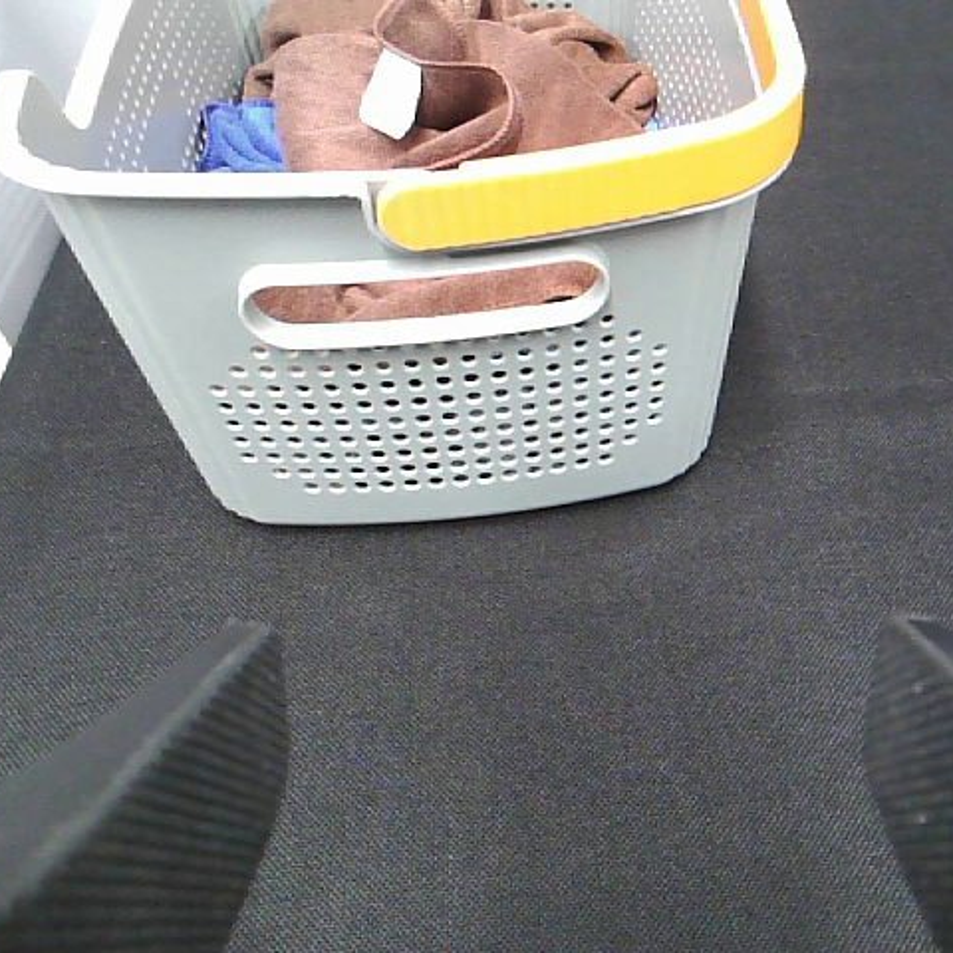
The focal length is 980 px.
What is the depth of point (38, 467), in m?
0.454
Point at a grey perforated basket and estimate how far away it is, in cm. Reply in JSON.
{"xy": [459, 398], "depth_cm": 36.3}
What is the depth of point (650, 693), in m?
0.376
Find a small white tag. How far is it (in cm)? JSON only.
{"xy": [390, 92], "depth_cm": 45.0}
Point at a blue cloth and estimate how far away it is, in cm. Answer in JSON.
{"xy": [247, 137], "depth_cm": 49.2}
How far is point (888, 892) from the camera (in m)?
0.328
